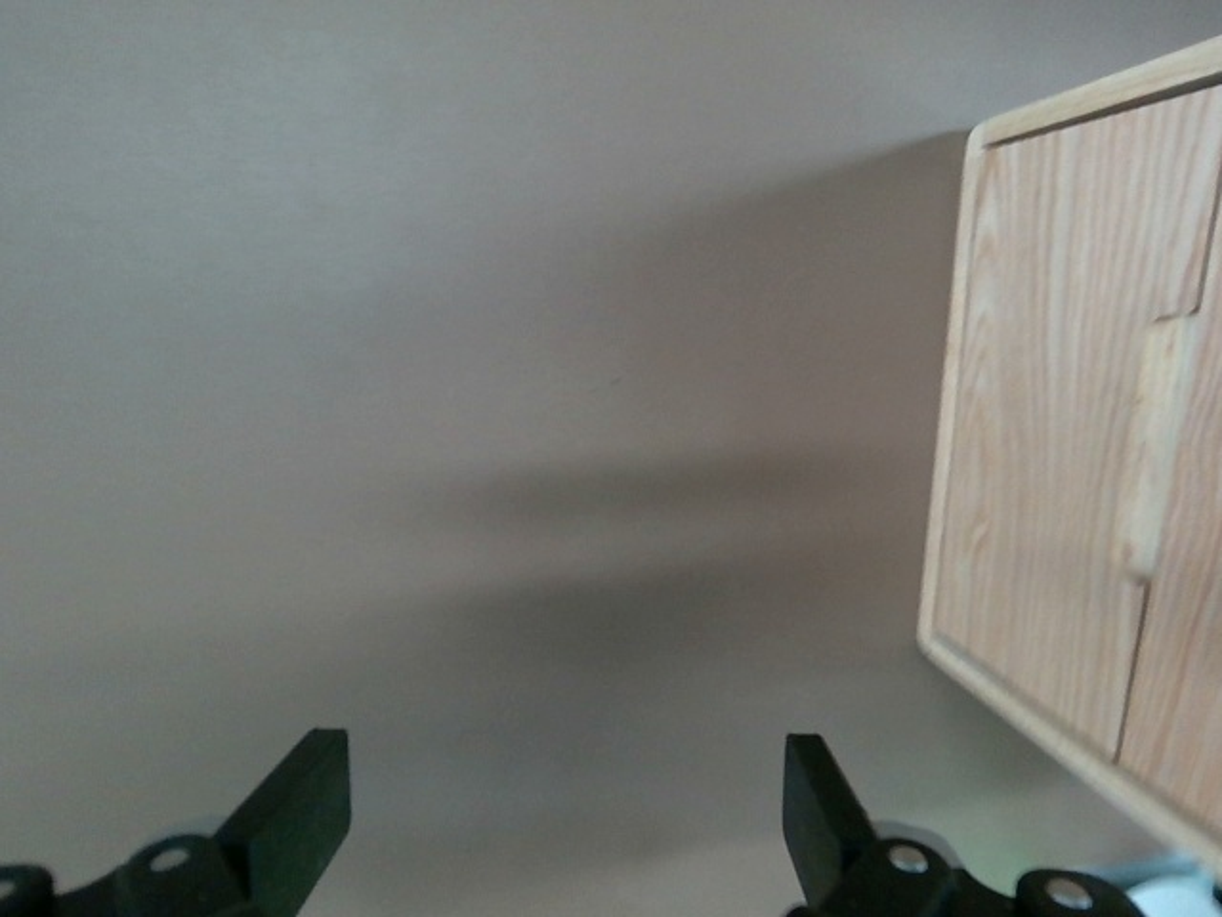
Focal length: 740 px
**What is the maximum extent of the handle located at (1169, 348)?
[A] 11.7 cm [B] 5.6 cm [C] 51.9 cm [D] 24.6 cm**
[A]

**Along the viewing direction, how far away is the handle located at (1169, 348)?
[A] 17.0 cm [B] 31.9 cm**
[B]

